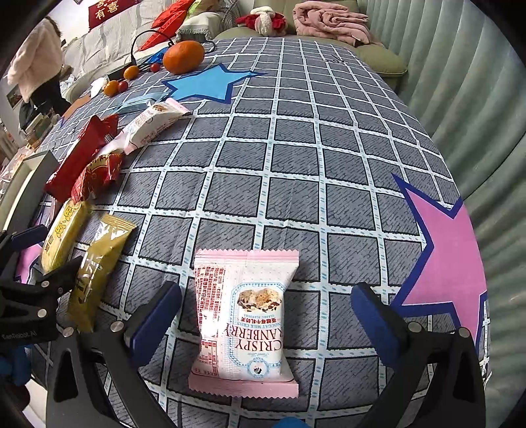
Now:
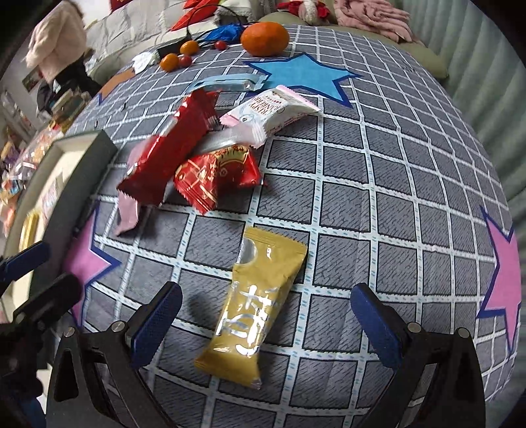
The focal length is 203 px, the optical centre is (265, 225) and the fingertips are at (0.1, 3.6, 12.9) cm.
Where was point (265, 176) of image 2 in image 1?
[130, 175]
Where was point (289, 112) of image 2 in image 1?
[159, 120]
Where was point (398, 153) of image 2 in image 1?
[263, 134]
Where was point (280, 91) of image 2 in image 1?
[163, 104]
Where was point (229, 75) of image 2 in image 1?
[143, 96]
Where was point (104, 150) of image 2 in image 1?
[51, 168]
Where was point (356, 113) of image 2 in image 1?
[229, 107]
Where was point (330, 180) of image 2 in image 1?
[173, 169]
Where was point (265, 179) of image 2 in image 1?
[129, 177]
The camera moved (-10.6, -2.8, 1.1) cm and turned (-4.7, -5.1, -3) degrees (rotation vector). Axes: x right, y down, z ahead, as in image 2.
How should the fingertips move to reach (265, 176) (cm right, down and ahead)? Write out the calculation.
Match in image 1: (130, 175)
Lens distortion: too large to triangulate
Depth ≈ 14.3 cm
Right of the camera = (x − centre x) × depth / focal length = (265 − 265) × 14.3 / 203 = 0.0 cm
Down from the camera = (y − centre y) × depth / focal length = (176 − 225) × 14.3 / 203 = -3.5 cm
Offset = (right, down, depth) − fingertips = (0.0, -3.5, 14.3) − (0.1, 3.6, 12.9) = (-0.1, -7.1, 1.4) cm
Would closing now pinch that exact spot? no
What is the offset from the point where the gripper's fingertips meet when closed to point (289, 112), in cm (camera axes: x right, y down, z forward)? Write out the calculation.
Match in image 1: (159, 120)
Lens distortion: too large to triangulate
Depth ≈ 14.9 cm
Right of the camera ≈ 2.0 cm
Down from the camera ≈ -9.3 cm
Offset = (right, down, depth) − fingertips = (2.0, -9.3, 14.9) − (0.1, 3.6, 12.9) = (1.9, -12.9, 2.0) cm
Would closing now pinch that exact spot? no
